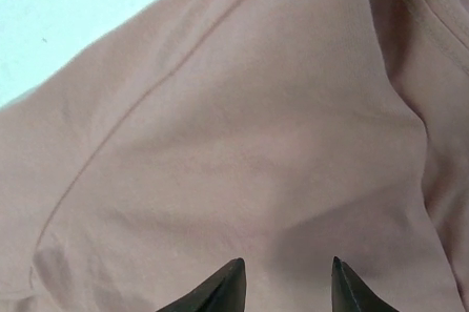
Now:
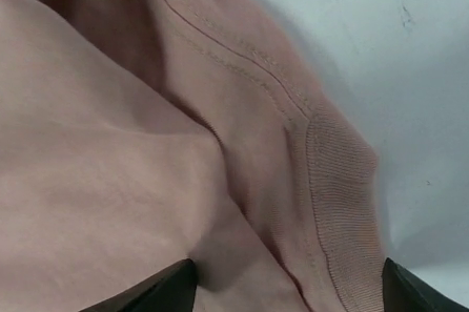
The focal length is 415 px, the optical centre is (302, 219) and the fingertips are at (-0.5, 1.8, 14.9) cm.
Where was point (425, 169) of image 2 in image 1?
out of view
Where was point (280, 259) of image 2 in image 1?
[450, 258]
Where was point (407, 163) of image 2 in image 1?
out of view
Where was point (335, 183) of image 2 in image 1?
out of view
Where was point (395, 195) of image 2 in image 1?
out of view
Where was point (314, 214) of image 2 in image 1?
out of view
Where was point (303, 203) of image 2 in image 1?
out of view
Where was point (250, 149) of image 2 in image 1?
[456, 148]
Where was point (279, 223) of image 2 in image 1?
[460, 221]
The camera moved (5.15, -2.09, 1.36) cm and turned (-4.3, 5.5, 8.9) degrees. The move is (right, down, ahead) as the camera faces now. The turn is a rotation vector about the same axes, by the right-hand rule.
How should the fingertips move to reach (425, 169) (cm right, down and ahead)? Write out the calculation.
Same point in image 1: out of view, so can't triangulate
Depth ≈ 13.6 cm
Right of the camera = (x - centre x) × depth / focal length = (425 - 302) × 13.6 / 415 = 4.0 cm
Down from the camera = (y - centre y) × depth / focal length = (169 - 219) × 13.6 / 415 = -1.6 cm
From the fingertips = (right, down, depth) - fingertips = (4.0, -1.6, 13.6) - (-0.5, 1.8, 14.9) = (4.5, -3.4, -1.3) cm
Between the fingers? no
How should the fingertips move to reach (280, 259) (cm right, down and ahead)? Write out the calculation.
Same point in image 1: (450, 258)
Lens distortion: small
With the camera's turn undone = (450, 258) rotated by (4.3, -5.5, -8.9) degrees = (408, 207)
Shift in x = 408 - 280 = 128 px
Pixels from centre = 408 - 302 = 106 px
Depth = (focal length × move right - pixels from centre × move ahead) / shift = (415 × 5.15 - 106 × 1.36) / 128 = (2137.25 - 144.16) / 128 = 1993.09 / 128 = 15.6 cm
Right of the camera = (x - centre x) × depth / focal length = (280 - 302) × 15.6 / 415 = -0.8 cm
Down from the camera = (y - centre y) × depth / focal length = (259 - 219) × 15.6 / 415 = 1.5 cm
From the fingertips = (right, down, depth) - fingertips = (-0.8, 1.5, 15.6) - (-0.5, 1.8, 14.9) = (-0.3, -0.3, 0.7) cm
Between the fingers? maybe
